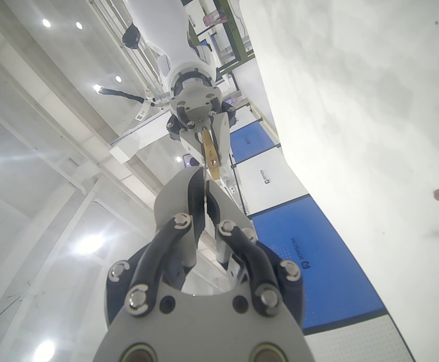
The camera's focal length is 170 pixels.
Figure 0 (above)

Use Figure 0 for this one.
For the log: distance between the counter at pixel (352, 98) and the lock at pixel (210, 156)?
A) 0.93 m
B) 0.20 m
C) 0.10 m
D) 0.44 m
B
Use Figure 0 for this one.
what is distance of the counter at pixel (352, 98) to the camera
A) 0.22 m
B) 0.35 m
A
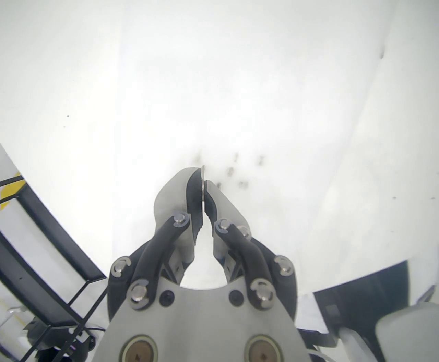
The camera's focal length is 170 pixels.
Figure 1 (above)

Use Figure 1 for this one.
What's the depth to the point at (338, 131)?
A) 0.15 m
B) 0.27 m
A
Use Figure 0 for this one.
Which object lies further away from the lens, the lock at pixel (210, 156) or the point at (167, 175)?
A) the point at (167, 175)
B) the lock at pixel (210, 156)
A
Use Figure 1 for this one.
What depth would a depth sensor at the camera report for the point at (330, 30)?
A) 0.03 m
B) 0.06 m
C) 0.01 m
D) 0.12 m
D
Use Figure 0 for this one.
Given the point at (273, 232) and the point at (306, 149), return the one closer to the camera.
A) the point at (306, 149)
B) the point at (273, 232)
A
